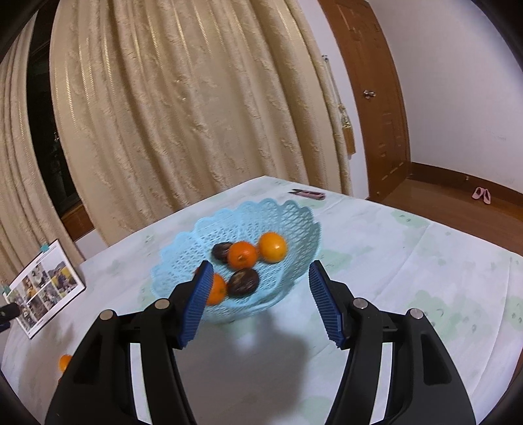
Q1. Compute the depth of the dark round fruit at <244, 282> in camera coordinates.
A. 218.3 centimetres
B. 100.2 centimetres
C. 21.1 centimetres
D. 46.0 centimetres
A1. C. 21.1 centimetres

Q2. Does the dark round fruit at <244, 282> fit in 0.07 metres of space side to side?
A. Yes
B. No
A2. A. Yes

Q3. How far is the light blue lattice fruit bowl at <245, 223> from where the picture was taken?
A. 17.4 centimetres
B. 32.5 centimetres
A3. B. 32.5 centimetres

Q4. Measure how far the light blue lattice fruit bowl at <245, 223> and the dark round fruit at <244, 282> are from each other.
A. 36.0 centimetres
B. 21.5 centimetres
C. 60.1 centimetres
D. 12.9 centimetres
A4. D. 12.9 centimetres

